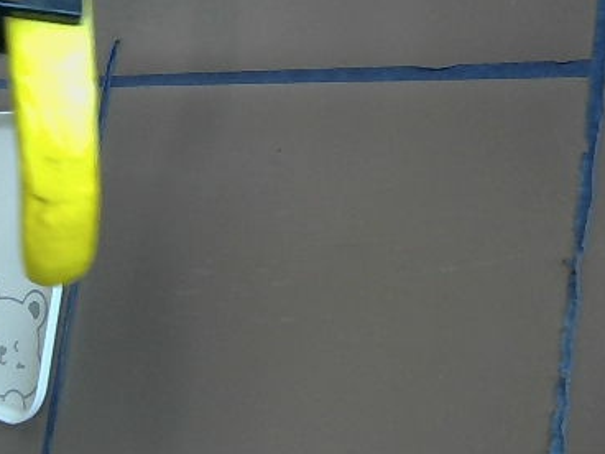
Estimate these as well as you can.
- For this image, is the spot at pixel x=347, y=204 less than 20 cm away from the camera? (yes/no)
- No
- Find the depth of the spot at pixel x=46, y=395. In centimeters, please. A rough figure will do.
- 64 cm
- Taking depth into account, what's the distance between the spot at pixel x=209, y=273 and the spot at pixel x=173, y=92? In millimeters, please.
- 151 mm
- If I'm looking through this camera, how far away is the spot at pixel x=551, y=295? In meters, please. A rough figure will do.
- 0.42 m
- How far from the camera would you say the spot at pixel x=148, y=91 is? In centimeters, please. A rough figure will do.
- 62 cm
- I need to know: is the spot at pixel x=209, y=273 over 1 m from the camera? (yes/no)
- No
